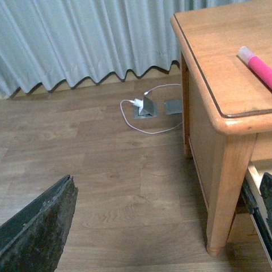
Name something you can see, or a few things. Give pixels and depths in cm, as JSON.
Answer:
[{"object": "pink marker", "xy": [268, 75], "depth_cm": 27.1}]

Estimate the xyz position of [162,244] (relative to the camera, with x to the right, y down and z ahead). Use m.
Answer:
(0.080, 0.322, 0.661)

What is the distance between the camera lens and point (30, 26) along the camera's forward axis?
1.194 m

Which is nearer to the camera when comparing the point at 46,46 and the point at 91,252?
the point at 91,252

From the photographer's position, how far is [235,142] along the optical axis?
0.277 m

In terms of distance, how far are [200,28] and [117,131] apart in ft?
2.218

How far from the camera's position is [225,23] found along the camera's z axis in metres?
0.461

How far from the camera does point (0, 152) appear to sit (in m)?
1.107

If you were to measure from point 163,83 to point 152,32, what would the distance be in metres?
0.285

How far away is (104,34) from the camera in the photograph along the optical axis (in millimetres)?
1243

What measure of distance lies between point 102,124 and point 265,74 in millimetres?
914

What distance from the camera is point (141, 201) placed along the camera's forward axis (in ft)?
2.557

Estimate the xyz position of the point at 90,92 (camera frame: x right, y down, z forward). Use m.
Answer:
(-0.273, -0.260, 1.370)

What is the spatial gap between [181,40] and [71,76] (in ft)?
3.513

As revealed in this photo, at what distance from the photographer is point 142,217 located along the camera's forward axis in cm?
73.8

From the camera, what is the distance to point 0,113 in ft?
4.490

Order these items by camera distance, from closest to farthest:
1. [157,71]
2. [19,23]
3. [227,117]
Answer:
[227,117], [19,23], [157,71]

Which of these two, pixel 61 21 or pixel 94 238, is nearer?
pixel 94 238
